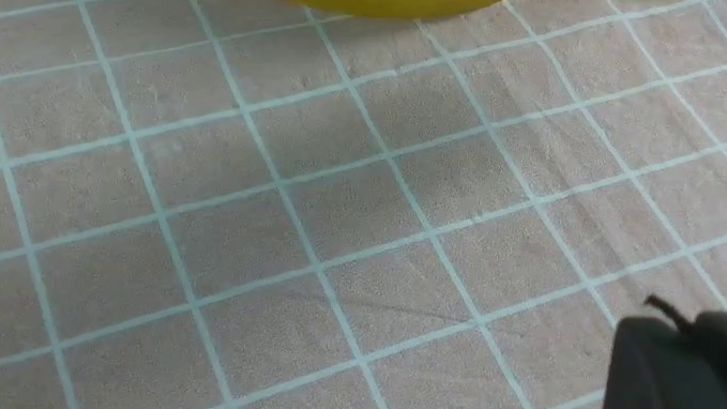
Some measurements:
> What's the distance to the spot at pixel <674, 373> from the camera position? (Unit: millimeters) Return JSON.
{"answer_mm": 103}
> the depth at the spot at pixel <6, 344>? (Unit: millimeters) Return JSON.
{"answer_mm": 321}
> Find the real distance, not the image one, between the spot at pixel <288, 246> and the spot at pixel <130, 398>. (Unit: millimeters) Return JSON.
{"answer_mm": 83}
